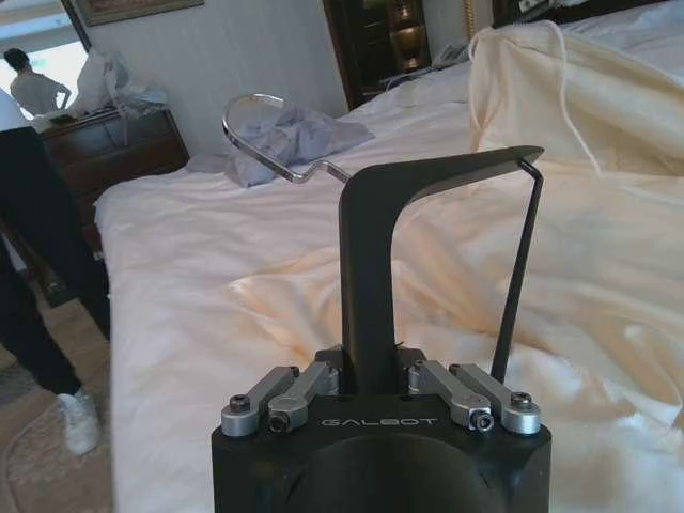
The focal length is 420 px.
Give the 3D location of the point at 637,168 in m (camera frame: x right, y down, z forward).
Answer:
(0.325, -0.104, 0.462)

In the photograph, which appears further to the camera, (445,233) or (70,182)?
(70,182)

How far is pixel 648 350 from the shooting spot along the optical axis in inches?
10.16

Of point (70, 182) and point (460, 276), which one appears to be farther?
point (70, 182)

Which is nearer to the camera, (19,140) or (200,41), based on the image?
(19,140)

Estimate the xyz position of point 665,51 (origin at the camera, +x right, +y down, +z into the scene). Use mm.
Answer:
(656, -430, 853)

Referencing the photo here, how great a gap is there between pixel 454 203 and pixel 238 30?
3.314m

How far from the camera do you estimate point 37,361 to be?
1242 mm

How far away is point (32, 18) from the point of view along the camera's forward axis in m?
2.553

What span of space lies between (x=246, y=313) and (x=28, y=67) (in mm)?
3109

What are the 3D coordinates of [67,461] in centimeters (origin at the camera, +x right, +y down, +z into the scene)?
(-82.2, 59.3, 124.4)

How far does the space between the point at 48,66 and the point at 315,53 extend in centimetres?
193.8

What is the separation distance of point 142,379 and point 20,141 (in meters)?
1.008

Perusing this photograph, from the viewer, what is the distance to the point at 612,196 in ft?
1.479

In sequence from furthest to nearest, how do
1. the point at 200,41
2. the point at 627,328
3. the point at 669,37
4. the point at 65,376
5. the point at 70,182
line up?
the point at 200,41 > the point at 70,182 > the point at 65,376 > the point at 669,37 > the point at 627,328

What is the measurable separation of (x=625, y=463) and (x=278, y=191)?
765 millimetres

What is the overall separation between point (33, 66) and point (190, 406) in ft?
10.508

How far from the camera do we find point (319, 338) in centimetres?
36.9

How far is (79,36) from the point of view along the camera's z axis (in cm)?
268.2

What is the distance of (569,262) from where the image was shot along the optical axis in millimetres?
388

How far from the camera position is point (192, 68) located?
10.206ft

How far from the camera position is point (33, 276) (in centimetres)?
257.4

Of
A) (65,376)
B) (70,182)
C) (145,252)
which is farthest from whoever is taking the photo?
(70,182)
